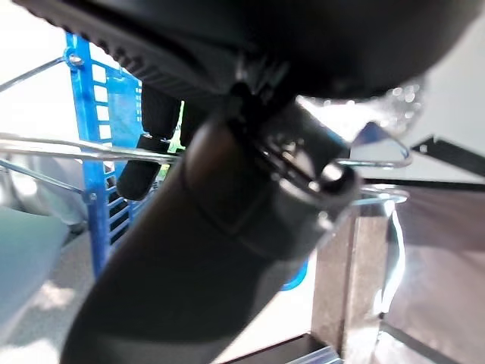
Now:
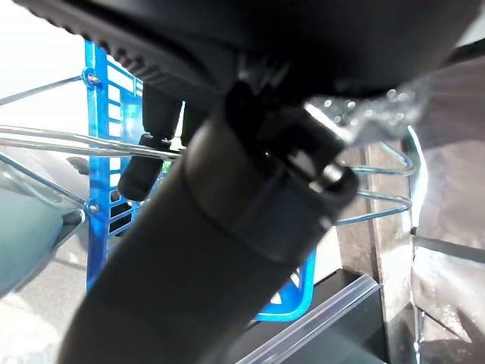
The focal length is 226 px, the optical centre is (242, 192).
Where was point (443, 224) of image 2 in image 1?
[409, 317]
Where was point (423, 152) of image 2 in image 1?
[404, 246]
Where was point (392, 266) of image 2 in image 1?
[356, 345]
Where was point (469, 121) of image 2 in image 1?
[446, 233]
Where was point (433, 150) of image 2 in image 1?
[412, 247]
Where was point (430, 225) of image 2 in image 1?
[397, 315]
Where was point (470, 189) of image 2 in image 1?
[437, 291]
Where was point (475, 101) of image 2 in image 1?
[454, 218]
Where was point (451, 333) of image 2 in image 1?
out of view
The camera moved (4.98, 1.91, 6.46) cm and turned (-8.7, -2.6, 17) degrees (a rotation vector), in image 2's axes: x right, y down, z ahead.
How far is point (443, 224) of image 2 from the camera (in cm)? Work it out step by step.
In image 1: (409, 317)
Lens distortion: small
Without the rotation = (409, 317) rotated by (8.7, 2.6, -17) degrees = (440, 226)
Parallax in x = 440 − 443 = -3 px, too small to triangulate
Estimated depth ≈ 63.4 cm
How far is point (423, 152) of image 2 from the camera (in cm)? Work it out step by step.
In image 1: (404, 246)
Lens distortion: small
Without the rotation = (404, 246) rotated by (8.7, 2.6, -17) degrees = (422, 160)
Parallax in y = 160 − 152 = 8 px, too small to triangulate
Estimated depth ≈ 66.3 cm
